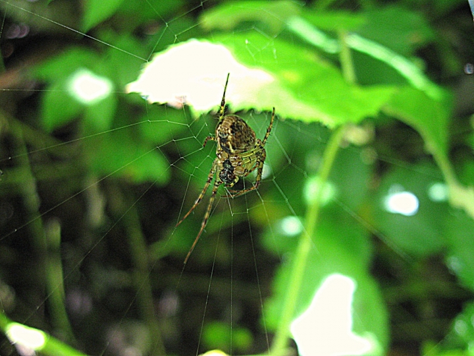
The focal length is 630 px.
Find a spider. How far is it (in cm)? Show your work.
Position in the image: (232, 159)
Edges: (184, 263), (229, 73)
Apparent size = √((229 − 184)² + (263 − 73)²) = 195 px
Actual size ≈ 2.9 cm
Distance from the camera = focal length × actual size / apparent size = 630 × 2.9 / 195 = 9.4 cm
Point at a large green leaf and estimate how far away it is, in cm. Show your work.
Position in the image: (303, 82)
Edges: (214, 38), (376, 113)
Apparent size = √((376 − 214)² + (113 − 38)²) = 179 px
Actual size ≈ 2.3 cm
Distance from the camera = focal length × actual size / apparent size = 630 × 2.3 / 179 = 8.1 cm
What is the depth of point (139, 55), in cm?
8.7
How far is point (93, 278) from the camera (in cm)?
11.4
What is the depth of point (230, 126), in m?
0.092
